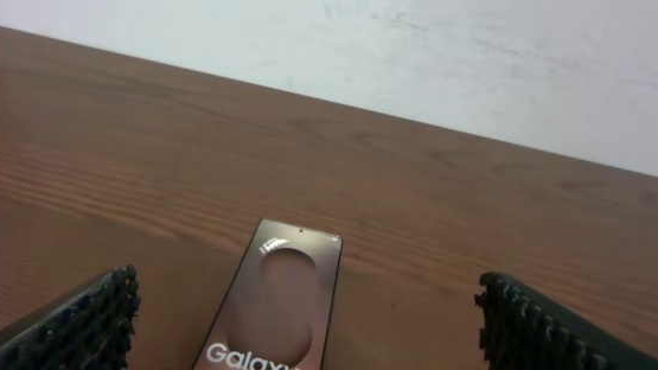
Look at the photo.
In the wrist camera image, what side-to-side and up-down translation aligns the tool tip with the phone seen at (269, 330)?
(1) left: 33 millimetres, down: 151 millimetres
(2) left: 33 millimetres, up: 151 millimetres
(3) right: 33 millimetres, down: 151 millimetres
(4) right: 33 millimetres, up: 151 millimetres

1

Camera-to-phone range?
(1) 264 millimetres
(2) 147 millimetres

1

